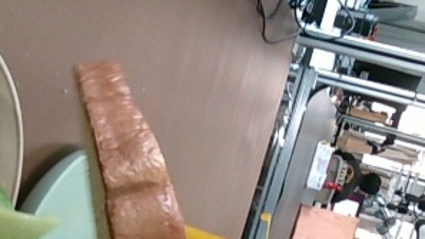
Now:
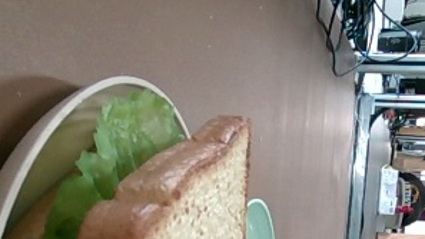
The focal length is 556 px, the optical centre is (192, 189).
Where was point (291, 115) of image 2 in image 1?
[193, 71]
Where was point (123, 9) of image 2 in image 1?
out of view
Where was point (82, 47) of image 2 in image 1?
out of view
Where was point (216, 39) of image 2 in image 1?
out of view
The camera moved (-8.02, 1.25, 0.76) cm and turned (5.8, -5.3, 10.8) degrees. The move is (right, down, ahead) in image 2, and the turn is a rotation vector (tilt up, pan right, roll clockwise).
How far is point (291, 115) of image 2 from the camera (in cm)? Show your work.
Same point in image 1: (193, 71)
Lens distortion: small
Corrected for the turn = (193, 71) rotated by (-5.8, 5.3, -10.8) degrees = (227, 125)
Disparity in x = 227 - 291 = -64 px
Pixels from centre = 227 - 192 = 35 px
Depth = (focal length * move right - pixels from centre * move ahead) / disparity = (556 * (-8.02) - 35 * 0.76) / (-64) = (-4459.12 - 26.6) / (-64) = -4485.72 / (-64) = 70.1 cm
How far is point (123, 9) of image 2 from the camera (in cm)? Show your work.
Same point in image 1: out of view, so can't triangulate
Depth: about 29.0 cm
